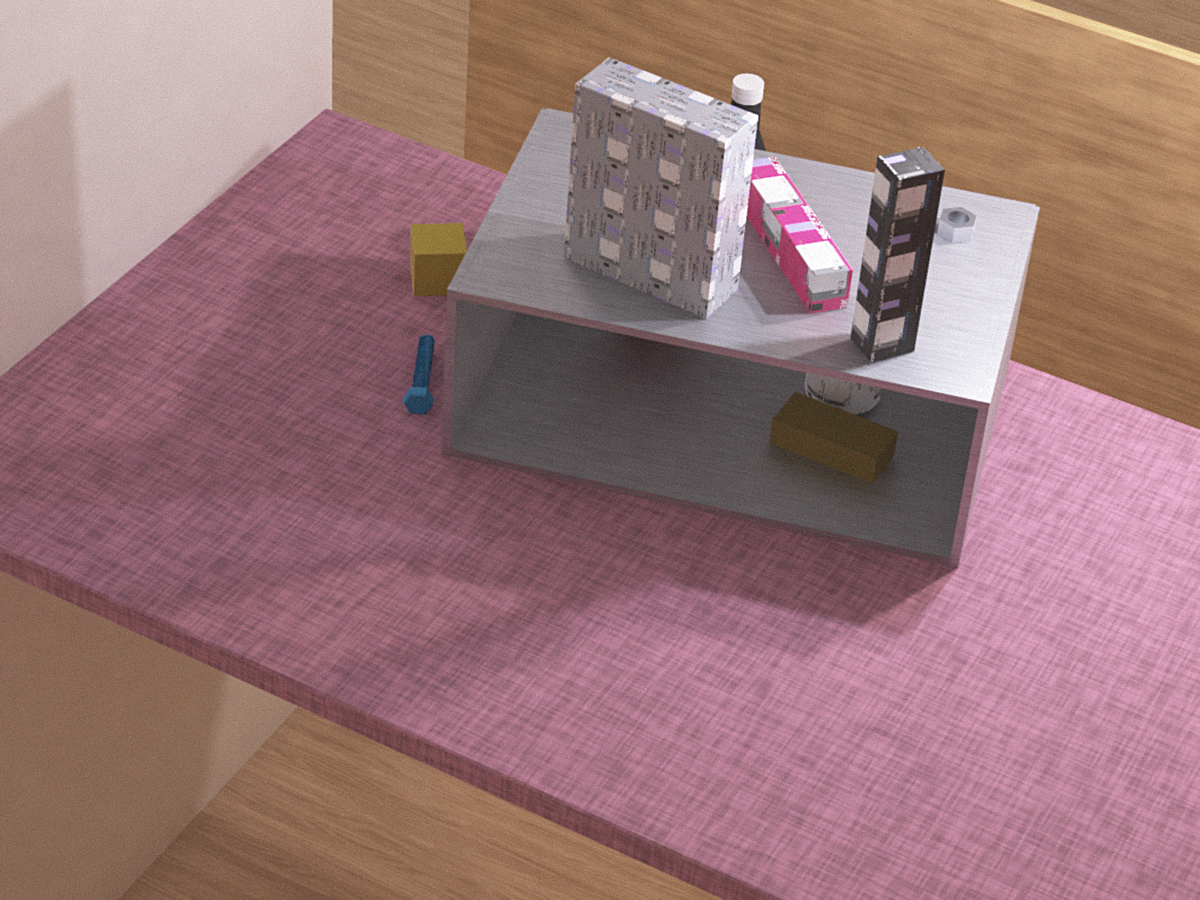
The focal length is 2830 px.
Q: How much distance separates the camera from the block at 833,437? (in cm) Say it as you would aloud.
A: Two hundred sixty-five centimetres
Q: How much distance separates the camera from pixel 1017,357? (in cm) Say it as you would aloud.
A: Three hundred twenty-five centimetres
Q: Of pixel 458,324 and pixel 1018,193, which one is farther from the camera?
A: Pixel 1018,193
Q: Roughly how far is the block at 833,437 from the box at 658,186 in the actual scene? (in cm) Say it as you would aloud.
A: Thirty-three centimetres
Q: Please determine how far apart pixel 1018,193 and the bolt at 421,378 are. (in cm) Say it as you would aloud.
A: Seventy-nine centimetres
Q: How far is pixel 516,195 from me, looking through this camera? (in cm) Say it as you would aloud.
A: Two hundred sixty-five centimetres
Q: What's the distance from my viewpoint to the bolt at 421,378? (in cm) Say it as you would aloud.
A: Two hundred seventy-one centimetres
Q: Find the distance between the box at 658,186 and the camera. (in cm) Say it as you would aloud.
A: Two hundred forty-seven centimetres
